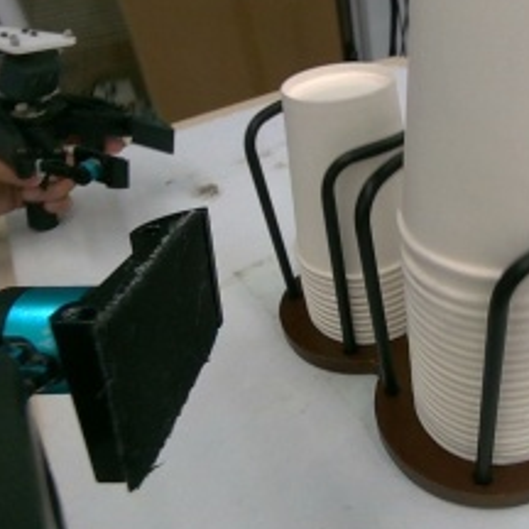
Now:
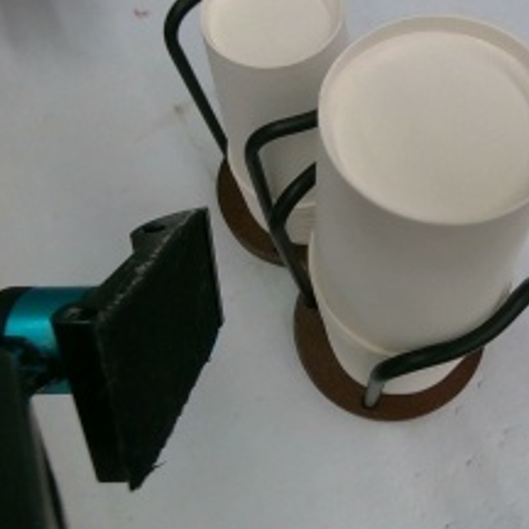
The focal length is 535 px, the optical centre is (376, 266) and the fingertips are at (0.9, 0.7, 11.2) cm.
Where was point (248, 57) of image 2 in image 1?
[322, 97]
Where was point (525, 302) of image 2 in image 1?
out of view
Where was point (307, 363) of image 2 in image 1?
[398, 450]
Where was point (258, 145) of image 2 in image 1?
[333, 178]
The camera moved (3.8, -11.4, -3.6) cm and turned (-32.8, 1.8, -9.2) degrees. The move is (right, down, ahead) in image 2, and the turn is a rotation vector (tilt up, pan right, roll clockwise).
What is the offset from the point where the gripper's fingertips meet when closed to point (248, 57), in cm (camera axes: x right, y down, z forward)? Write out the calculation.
Same point in image 1: (322, 97)
Lens distortion: small
Without the rotation = (322, 97) rotated by (32.8, -1.8, 9.2) degrees = (349, -393)
Parallax in y = -393 - 57 = -450 px
Pixels from centre = -393 - 266 = -659 px
Depth = (focal length × move down - pixels from centre × move ahead) / parallax = (535 × (-11.4) - (-659) × (-3.6)) / (-450) = (-6099 - 2372.4) / (-450) = -8471.4 / (-450) = 18.8 cm
Right of the camera = (x - centre x) × depth / focal length = (248 - 376) × 18.8 / 535 = -4.5 cm
Down from the camera = (y - centre y) × depth / focal length = (57 - 266) × 18.8 / 535 = -7.3 cm
From the fingertips = (right, down, depth) - fingertips = (-4.5, -7.3, 18.8) - (0.9, 0.7, 11.2) = (-5.4, -8.0, 7.6) cm
Between the fingers? no
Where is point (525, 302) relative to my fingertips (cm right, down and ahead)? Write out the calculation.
Same point in image 1: out of view, so can't triangulate
Estimated depth ≈ 18.5 cm
Right of the camera = (x - centre x) × depth / focal length = (525 - 376) × 18.5 / 535 = 5.2 cm
Down from the camera = (y - centre y) × depth / focal length = (302 - 266) × 18.5 / 535 = 1.2 cm
From the fingertips = (right, down, depth) - fingertips = (5.2, 1.2, 18.5) - (0.9, 0.7, 11.2) = (4.3, 0.5, 7.3) cm
Between the fingers? no
